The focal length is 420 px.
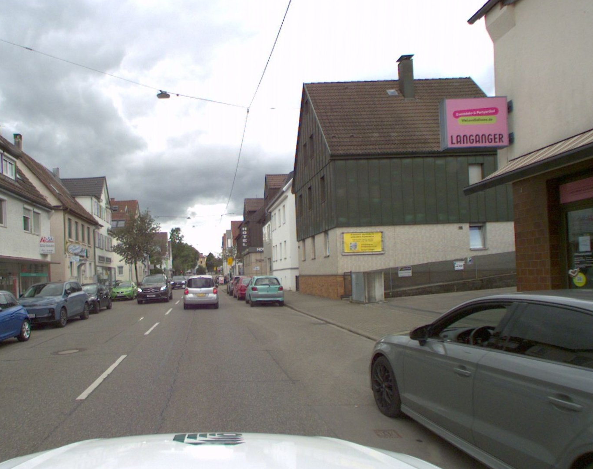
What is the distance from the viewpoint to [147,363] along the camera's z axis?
6.97 meters

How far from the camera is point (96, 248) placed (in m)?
34.3

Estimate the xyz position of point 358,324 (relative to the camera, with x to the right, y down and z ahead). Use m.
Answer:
(1.64, 2.60, 12.82)

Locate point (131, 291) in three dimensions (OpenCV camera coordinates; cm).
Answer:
(-1205, 405, 2869)

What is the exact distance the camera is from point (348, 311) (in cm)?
1636

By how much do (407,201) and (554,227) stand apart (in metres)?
13.1

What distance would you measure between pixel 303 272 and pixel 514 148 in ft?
61.3

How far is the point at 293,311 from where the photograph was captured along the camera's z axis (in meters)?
18.1

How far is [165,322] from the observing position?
13919mm

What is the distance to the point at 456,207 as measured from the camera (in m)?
22.6

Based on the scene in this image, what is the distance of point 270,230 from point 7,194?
2574cm

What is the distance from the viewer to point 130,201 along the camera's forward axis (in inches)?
2256

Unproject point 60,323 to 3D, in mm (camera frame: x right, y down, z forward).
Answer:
(-8148, 3005, 13041)

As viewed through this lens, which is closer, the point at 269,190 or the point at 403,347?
the point at 403,347

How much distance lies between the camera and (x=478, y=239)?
912 inches

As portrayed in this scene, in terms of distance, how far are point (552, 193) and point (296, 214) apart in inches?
803

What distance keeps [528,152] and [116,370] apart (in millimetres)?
8737

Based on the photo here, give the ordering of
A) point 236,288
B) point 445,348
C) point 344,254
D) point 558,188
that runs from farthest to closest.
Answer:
point 236,288 > point 344,254 > point 558,188 > point 445,348

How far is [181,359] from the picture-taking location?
7.44 metres

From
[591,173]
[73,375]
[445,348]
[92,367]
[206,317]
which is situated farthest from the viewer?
[206,317]

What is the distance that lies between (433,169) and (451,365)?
789 inches

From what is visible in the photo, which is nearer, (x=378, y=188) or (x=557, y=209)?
(x=557, y=209)

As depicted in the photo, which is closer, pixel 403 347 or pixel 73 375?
pixel 403 347
